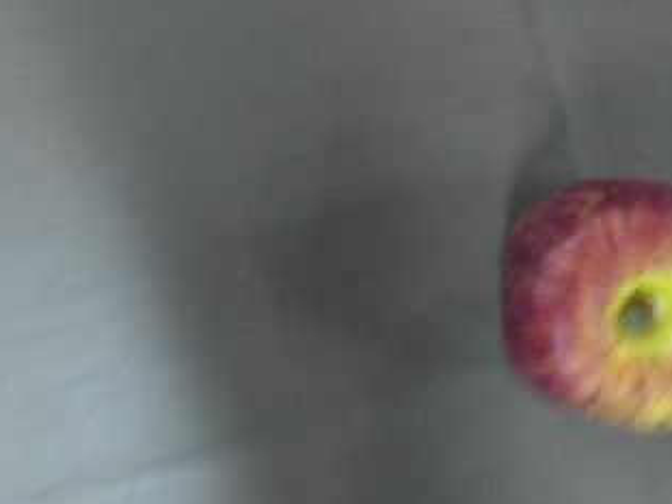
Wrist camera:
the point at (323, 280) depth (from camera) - 0.317 m
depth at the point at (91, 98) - 0.301 m
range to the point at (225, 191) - 0.309 m
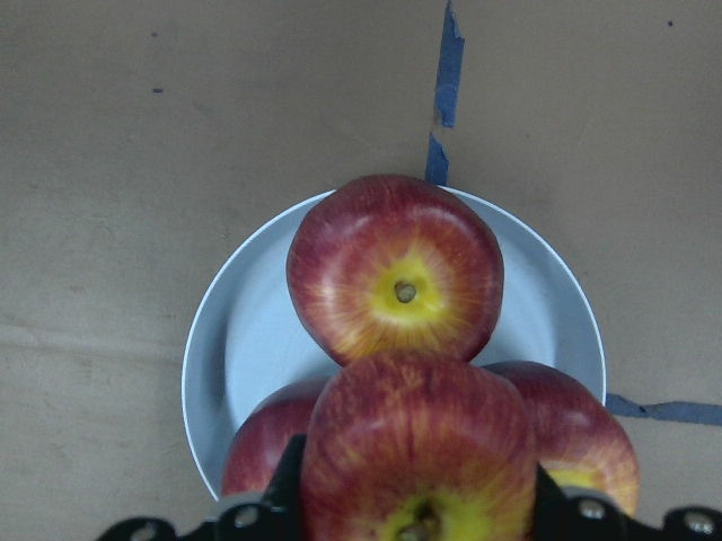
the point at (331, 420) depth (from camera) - 0.121 m
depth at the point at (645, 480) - 0.251 m
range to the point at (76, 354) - 0.244 m
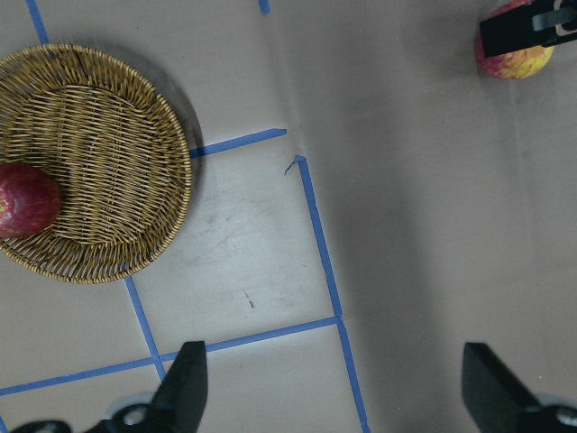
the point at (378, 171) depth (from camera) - 0.479 m
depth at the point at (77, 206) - 0.486 m
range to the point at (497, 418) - 0.114 m
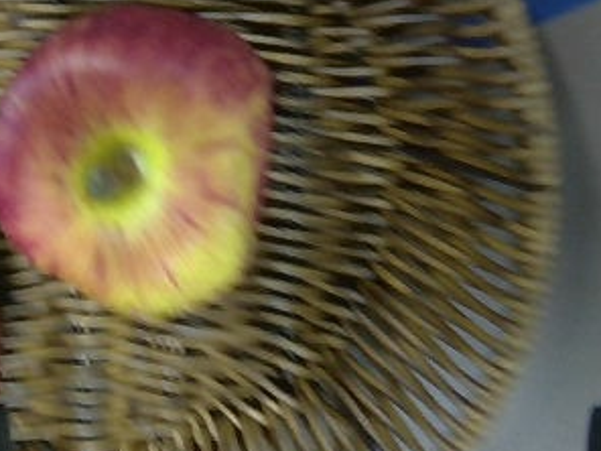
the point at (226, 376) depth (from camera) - 0.312 m
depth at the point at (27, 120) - 0.217 m
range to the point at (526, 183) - 0.252 m
